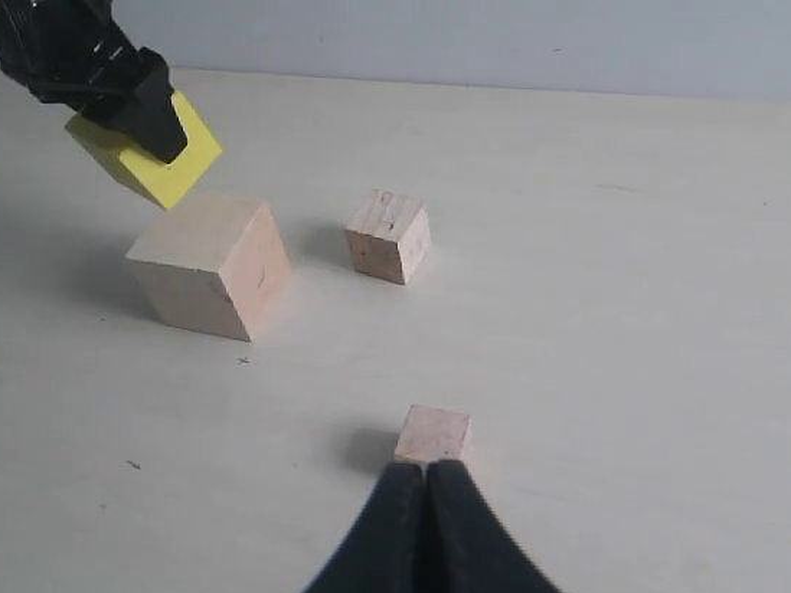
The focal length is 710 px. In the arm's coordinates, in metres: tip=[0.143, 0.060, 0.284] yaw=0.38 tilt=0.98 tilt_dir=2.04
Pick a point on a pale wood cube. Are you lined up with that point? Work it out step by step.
Pale wood cube: at (211, 265)
Spot straight below the gripper: below the image
Offset right in the image ≈ -0.174 m
Offset up in the image ≈ 0.276 m
Image right, in the arm's axes = (cos(yaw), sin(yaw)) = (cos(0.38), sin(0.38)) = (0.929, 0.371)
Image up, in the arm's axes = (-sin(yaw), cos(yaw)) = (-0.371, 0.929)
Move = offset right × image right + offset up × image up = -0.174 × (0.929, 0.371) + 0.276 × (-0.371, 0.929) = (-0.264, 0.192) m
Target = tip + move = (0.143, 0.060) + (-0.264, 0.192) = (-0.121, 0.252) m
Distance to move = √((-0.264)² + 0.192²) = 0.326 m
Lined up (within 0.02 m)? 0.326 ≥ 0.02, so no
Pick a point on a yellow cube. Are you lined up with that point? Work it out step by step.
Yellow cube: at (163, 183)
Spot straight below the gripper: below the image
Offset right in the image ≈ -0.184 m
Offset up in the image ≈ 0.291 m
Image right, in the arm's axes = (cos(yaw), sin(yaw)) = (cos(0.38), sin(0.38)) = (0.929, 0.371)
Image up, in the arm's axes = (-sin(yaw), cos(yaw)) = (-0.371, 0.929)
Move = offset right × image right + offset up × image up = -0.184 × (0.929, 0.371) + 0.291 × (-0.371, 0.929) = (-0.279, 0.202) m
Target = tip + move = (0.143, 0.060) + (-0.279, 0.202) = (-0.136, 0.262) m
Distance to move = √((-0.279)² + 0.202²) = 0.344 m
Lined up (within 0.02 m)? 0.344 ≥ 0.02, so no
